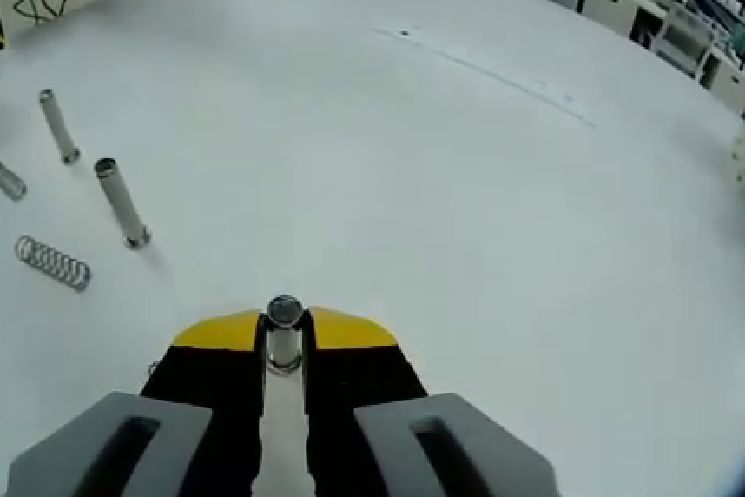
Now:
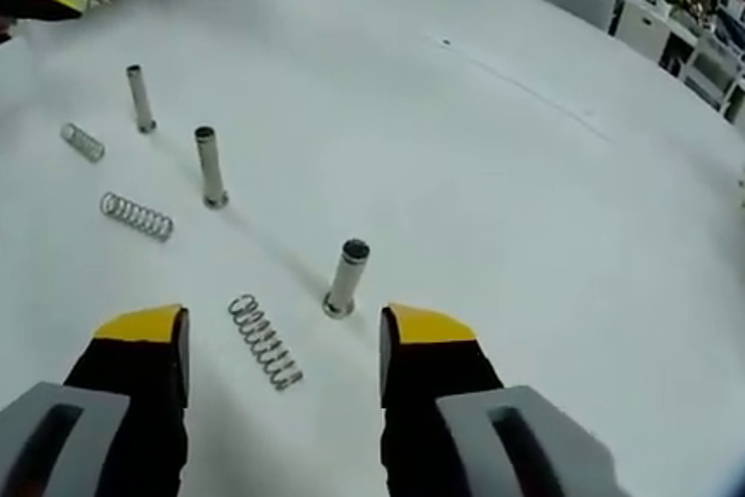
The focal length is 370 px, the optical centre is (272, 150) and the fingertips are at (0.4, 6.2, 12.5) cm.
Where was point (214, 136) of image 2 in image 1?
[117, 169]
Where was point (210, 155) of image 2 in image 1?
[118, 190]
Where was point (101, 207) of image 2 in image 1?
[17, 253]
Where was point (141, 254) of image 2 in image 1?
[60, 304]
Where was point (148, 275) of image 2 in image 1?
[66, 330]
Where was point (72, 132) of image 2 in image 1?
out of view
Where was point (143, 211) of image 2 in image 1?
[58, 256]
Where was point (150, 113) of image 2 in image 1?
[71, 142]
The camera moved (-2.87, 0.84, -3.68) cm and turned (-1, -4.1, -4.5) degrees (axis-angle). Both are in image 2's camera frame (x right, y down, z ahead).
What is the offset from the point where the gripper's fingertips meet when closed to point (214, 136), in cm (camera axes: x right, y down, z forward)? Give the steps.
Same point in image 1: (117, 169)
Lens distortion: too large to triangulate
Estimated depth ≈ 20.3 cm
Right of the camera = (x - centre x) * depth / focal length = (214 - 272) * 20.3 / 370 = -3.2 cm
Down from the camera = (y - centre y) * depth / focal length = (136 - 150) * 20.3 / 370 = -0.8 cm
Offset = (right, down, depth) - fingertips = (-3.2, -0.8, 20.3) - (0.4, 6.2, 12.5) = (-3.6, -7.0, 7.8) cm
Between the fingers? no
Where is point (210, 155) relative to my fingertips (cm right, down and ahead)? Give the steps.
Same point in image 1: (118, 190)
Lens distortion: too large to triangulate
Estimated depth ≈ 21.1 cm
Right of the camera = (x - centre x) * depth / focal length = (210 - 272) * 21.1 / 370 = -3.5 cm
Down from the camera = (y - centre y) * depth / focal length = (155 - 150) * 21.1 / 370 = 0.3 cm
Offset = (right, down, depth) - fingertips = (-3.5, 0.3, 21.1) - (0.4, 6.2, 12.5) = (-3.9, -5.9, 8.6) cm
Between the fingers? no
